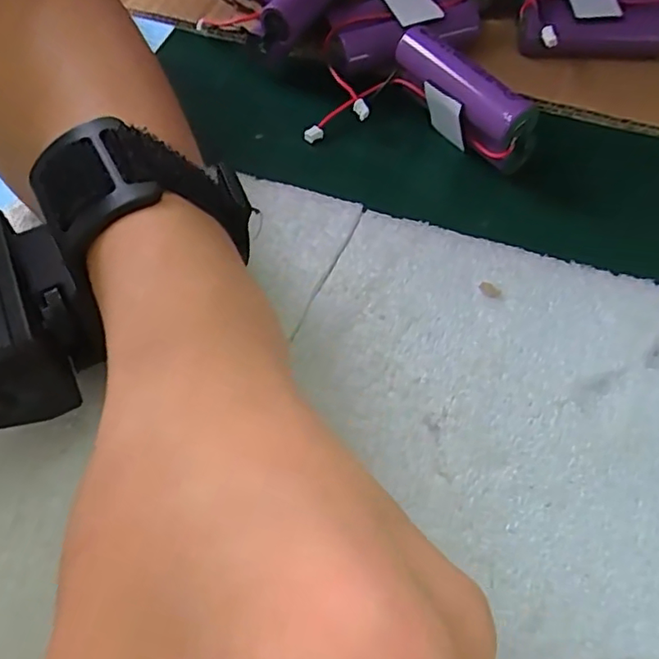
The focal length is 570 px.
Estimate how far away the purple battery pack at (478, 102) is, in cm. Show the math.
Opposite edges: (398, 42), (532, 150)
Actual size ~ 7.1 cm
Apparent size = sqrt((532 - 398)**2 + (150 - 42)**2) = 172 px
Distance from the camera = focal length * actual size / apparent size = 570 * 7.1 / 172 = 23.5 cm
